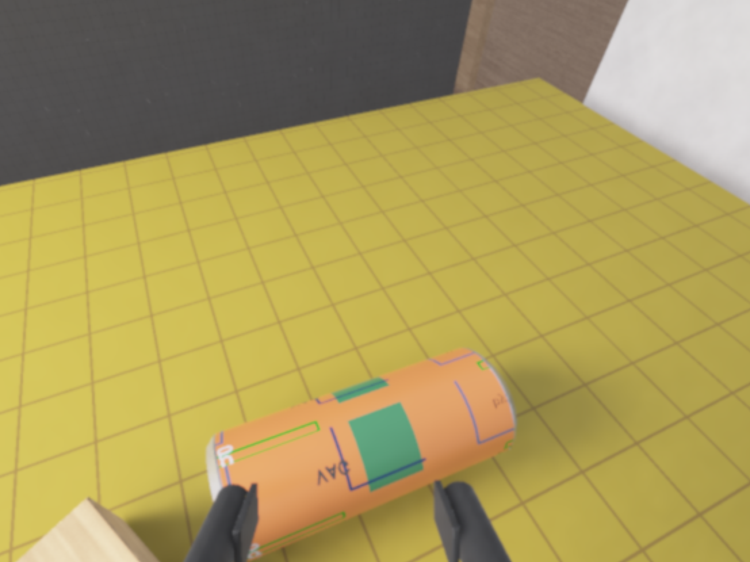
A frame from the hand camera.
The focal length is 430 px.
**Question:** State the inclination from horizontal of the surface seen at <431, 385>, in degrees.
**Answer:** 10

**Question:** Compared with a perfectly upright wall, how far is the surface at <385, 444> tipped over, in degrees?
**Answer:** 63

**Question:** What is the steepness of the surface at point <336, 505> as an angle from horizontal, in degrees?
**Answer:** 64

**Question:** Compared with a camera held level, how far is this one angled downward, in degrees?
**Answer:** 47

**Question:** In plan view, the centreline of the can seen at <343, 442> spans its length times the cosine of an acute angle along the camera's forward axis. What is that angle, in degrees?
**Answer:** 62

